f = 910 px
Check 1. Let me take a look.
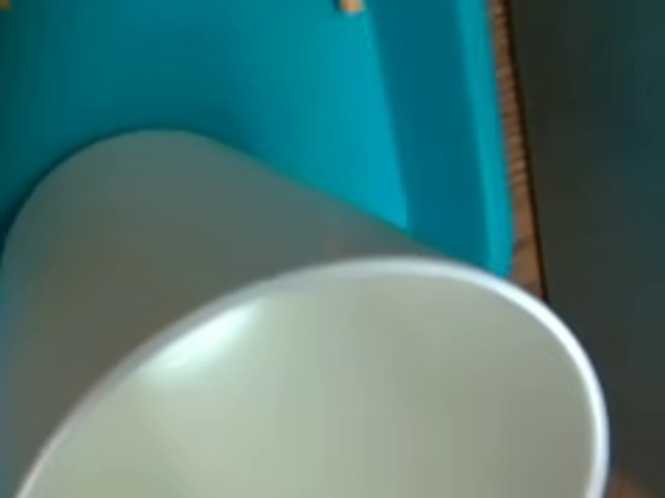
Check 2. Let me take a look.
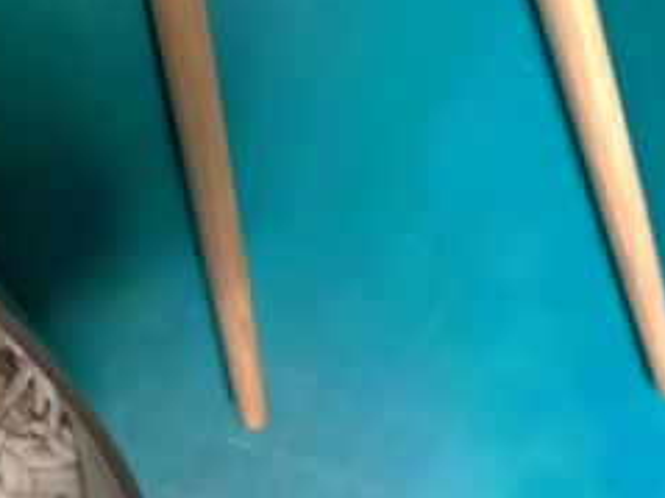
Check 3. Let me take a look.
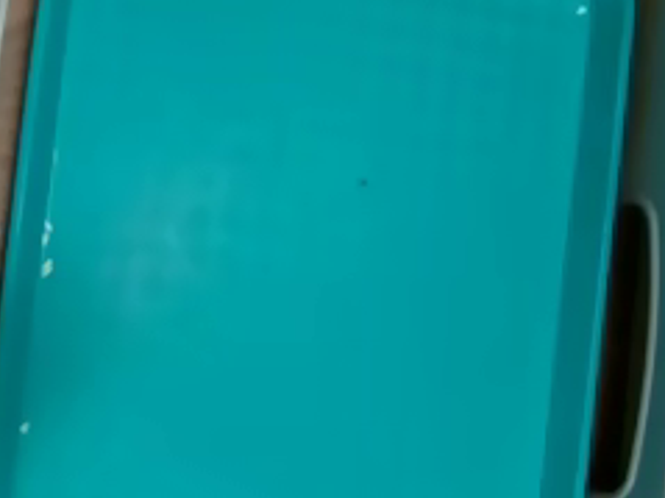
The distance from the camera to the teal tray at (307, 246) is 18.1 inches.
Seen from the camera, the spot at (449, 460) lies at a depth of 19.1 inches.
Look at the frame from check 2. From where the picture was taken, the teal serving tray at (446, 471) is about 5.9 inches away.
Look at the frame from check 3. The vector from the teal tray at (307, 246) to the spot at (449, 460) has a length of 5.3 inches.
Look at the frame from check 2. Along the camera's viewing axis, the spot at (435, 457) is 5.8 inches out.
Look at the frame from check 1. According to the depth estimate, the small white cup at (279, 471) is 6.2 inches from the camera.
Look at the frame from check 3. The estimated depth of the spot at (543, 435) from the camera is 19.9 inches.
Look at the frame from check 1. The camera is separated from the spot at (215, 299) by 3.7 inches.
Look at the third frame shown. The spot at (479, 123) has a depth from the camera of 19.4 inches.
